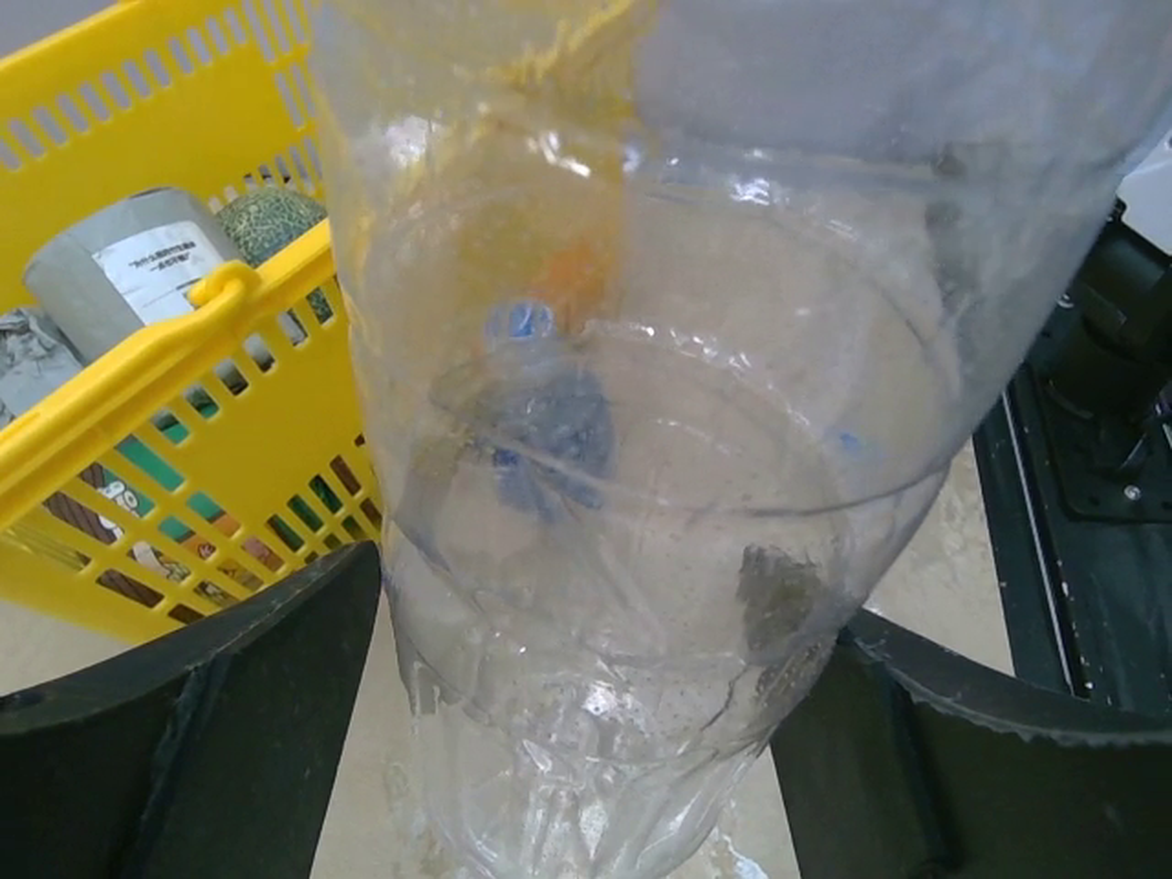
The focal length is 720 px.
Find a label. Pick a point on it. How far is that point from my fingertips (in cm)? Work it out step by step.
Where the fingertips would meet: at (558, 563), depth ~ 14.8 cm
Label: at (156, 264), depth ~ 39.4 cm
Forward = object depth - fingertip depth = 39.4 - 14.8 = 24.6 cm
Right of the fingertips ~ -23.8 cm
Down from the fingertips ~ -12.5 cm
Distance = sqrt(forward**2 + right**2 + down**2) = sqrt(24.6**2 + (-23.8)**2 + (-12.5)**2) = 36.4 cm
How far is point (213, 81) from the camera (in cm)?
50.3
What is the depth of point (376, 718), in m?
0.407
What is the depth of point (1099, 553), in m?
0.421
